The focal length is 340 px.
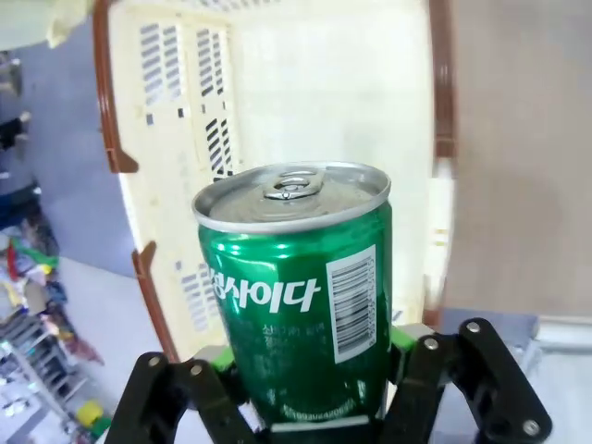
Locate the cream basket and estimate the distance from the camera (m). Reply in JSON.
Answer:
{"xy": [305, 92], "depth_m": 0.364}

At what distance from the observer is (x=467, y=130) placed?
31.7cm

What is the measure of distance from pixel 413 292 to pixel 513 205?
0.168 m

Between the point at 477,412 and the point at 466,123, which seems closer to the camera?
the point at 477,412

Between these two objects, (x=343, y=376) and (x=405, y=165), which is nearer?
(x=343, y=376)

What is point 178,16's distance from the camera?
275 mm

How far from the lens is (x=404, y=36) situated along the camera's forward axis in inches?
11.78

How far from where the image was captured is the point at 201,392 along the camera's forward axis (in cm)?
9.3

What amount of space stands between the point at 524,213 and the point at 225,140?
0.364 m

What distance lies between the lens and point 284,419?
100 millimetres

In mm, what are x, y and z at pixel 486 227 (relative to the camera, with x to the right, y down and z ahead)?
(220, 0, 349)

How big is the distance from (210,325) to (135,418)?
30.7cm

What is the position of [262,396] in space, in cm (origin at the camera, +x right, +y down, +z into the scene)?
(-1.2, 5.6, 10.2)

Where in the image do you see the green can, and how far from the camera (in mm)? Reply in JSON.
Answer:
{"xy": [305, 305], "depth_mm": 87}

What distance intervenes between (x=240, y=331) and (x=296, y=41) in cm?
34.5

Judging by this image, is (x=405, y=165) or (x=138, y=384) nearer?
(x=138, y=384)

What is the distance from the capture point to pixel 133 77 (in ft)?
0.797

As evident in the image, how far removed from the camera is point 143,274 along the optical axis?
0.277 m

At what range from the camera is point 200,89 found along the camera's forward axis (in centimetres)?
33.5
